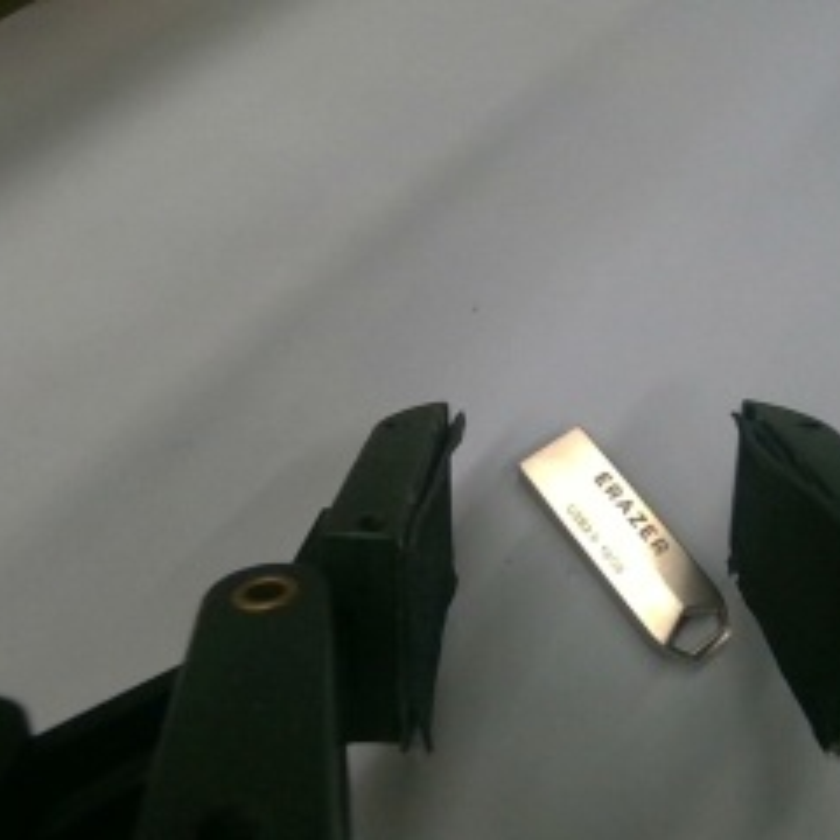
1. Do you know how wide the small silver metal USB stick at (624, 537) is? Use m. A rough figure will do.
0.01 m
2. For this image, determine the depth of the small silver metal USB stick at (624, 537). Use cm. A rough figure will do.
11 cm
